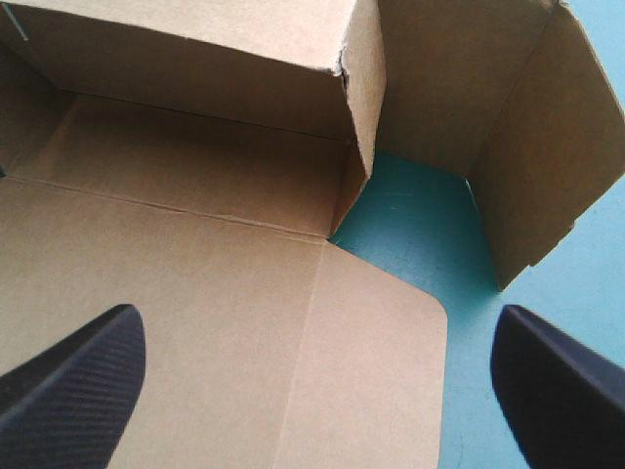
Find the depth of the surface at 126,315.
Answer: 11.1 centimeters.
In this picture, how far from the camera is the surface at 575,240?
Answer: 38.1 centimeters.
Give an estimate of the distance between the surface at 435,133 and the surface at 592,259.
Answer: 15.4 centimeters.
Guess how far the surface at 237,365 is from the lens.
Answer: 32.8 centimeters.
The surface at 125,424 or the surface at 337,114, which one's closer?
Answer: The surface at 125,424.
